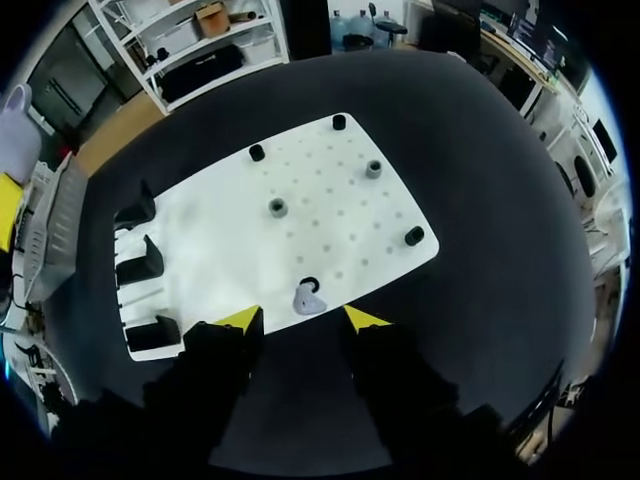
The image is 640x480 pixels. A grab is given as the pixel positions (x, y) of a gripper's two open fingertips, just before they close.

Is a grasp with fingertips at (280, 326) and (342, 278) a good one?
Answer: Yes

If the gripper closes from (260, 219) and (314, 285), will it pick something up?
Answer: No

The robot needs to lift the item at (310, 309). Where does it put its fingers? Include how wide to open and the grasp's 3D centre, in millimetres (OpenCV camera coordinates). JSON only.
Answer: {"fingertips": [[292, 315], [329, 288]], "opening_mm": 29, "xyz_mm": [2, 43, 128]}

